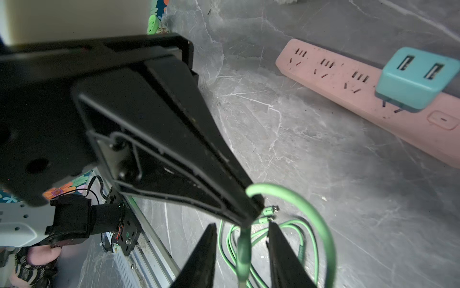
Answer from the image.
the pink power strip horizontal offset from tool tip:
12.7 centimeters to the right
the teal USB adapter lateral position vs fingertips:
13.4 centimeters to the right
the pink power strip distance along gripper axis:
13.4 centimeters
